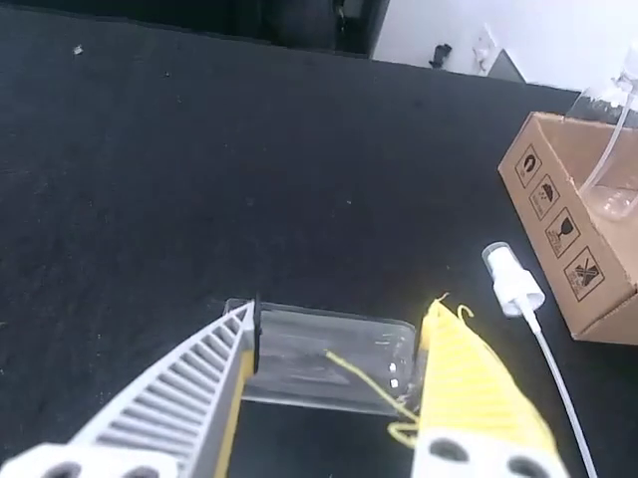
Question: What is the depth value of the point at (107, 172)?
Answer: Approximately 28.0 cm.

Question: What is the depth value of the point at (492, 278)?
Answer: Approximately 28.1 cm.

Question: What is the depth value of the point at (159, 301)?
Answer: Approximately 23.1 cm.

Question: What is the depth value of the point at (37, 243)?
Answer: Approximately 23.9 cm.

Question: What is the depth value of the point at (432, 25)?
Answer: Approximately 138.5 cm.

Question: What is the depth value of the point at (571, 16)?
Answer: Approximately 95.8 cm.

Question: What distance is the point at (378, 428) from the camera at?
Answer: Maybe 21.0 cm.

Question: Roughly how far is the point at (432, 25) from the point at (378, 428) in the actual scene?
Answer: Roughly 142.4 cm in a straight line.

